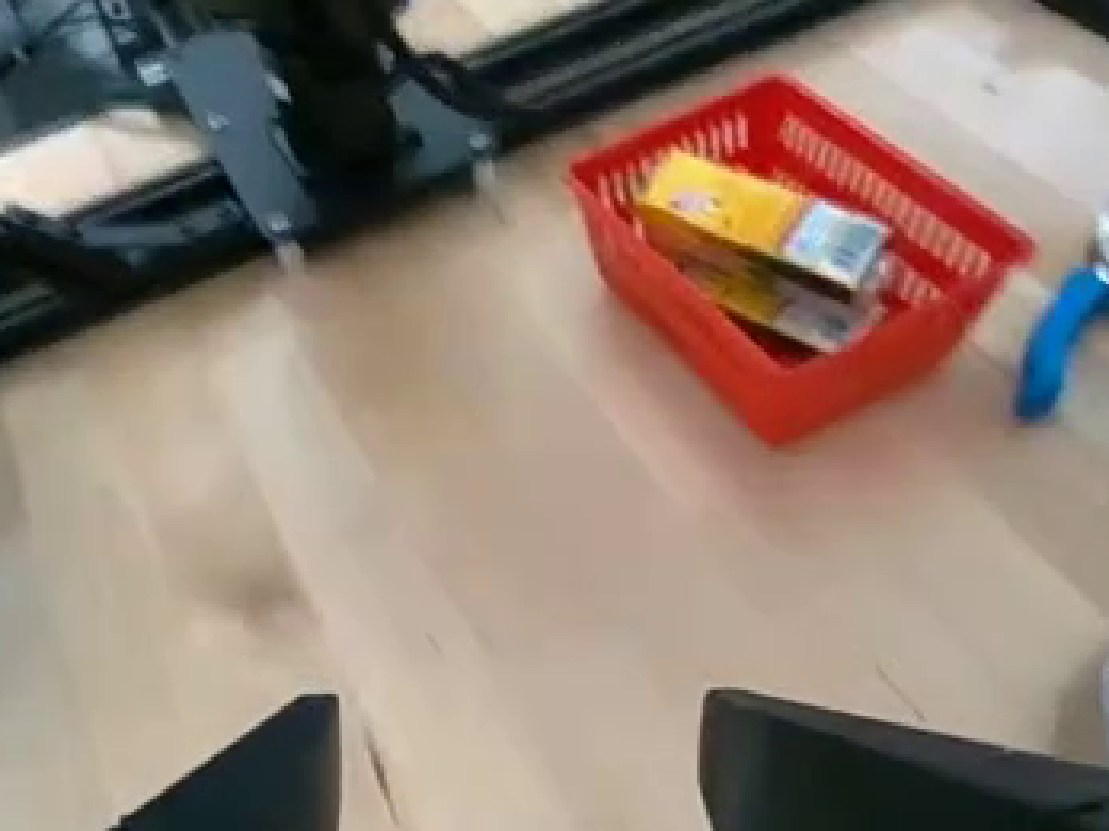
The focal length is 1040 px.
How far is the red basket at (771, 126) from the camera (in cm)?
44.4
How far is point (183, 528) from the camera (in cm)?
42.8
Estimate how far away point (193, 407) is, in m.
0.468
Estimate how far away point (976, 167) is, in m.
0.481
